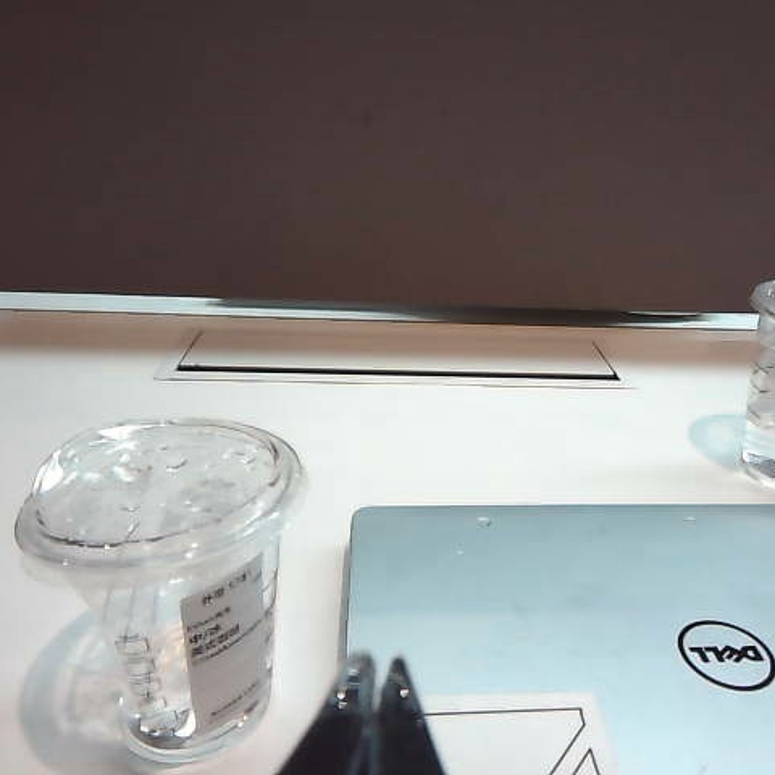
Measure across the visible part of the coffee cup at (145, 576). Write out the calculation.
True size ≈ 11.8 cm
Opposite edges: (123, 733), (169, 420)
Apparent size = √((169 − 123)² + (733 − 420)²) = 316 px
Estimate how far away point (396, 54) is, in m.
0.621
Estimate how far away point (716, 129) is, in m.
0.671
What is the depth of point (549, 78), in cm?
63.9
